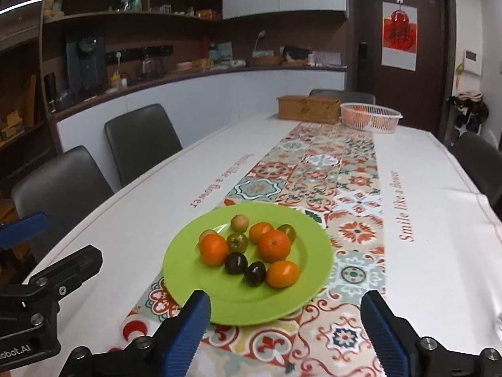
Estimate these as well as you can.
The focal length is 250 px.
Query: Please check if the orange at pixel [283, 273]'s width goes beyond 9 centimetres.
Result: No.
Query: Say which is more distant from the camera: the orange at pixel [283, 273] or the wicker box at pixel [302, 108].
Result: Depth comparison of the orange at pixel [283, 273] and the wicker box at pixel [302, 108]: the farther is the wicker box.
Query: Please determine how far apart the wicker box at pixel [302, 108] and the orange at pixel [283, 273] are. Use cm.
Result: The real-world distance between the wicker box at pixel [302, 108] and the orange at pixel [283, 273] is approximately 85.7 centimetres.
